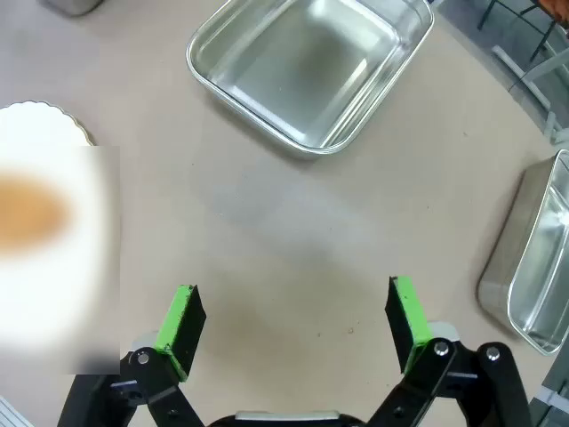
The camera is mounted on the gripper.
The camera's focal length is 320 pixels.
**I'm wondering how far the plate at (36,120) is from pixel (230,213). [millimeters]**
About 194 millimeters.

**How much is the distance from pixel (455,213) to pixel (231,303)? [millimeters]**
About 205 millimeters.

**Quick one: depth of pixel (372,398)? [millimeters]**
About 245 millimeters.

**What's the distance between pixel (556,140) and pixel (450,22)? [millimeters]**
About 871 millimeters.

**What distance is the plate at (36,120) from the camera at? [millimeters]**
About 208 millimeters.

**How far is pixel (450,22) from where the picture was taken? [millimeters]**
About 1286 millimeters.

**I wonder if pixel (556,140) is further away from the camera than pixel (455,213). Return a boolean.**
True

**Give me the direct distance from pixel (203,352) to pixel (372,398). [millimeters]**
About 150 millimeters.

